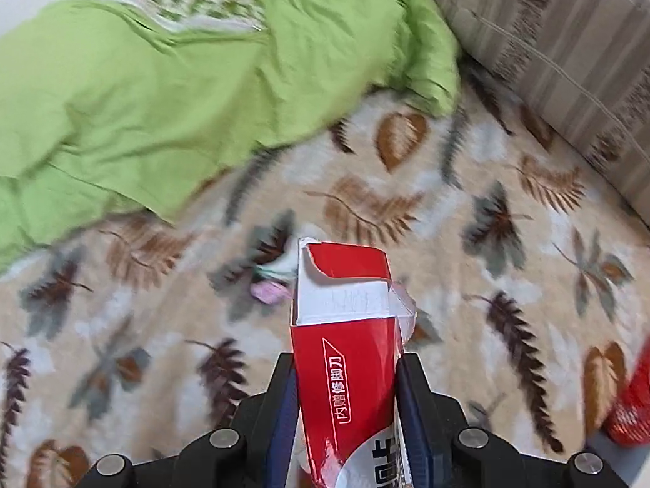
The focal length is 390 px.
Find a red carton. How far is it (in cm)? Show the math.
Pixel: (349, 362)
Endpoints: (296, 371), (395, 379)
Apparent span = √((395 - 296)² + (379 - 371)²) = 99 px
Real span ≈ 2.9 cm
Depth = focal length · real span / apparent span = 390 · 2.9 / 99 = 11.4 cm
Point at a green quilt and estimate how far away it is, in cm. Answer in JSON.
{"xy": [152, 99], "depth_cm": 46.3}
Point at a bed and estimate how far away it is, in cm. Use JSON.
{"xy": [508, 249], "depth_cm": 54.3}
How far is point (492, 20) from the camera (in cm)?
60.1
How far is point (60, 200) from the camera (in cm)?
44.5
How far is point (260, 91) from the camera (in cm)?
59.9
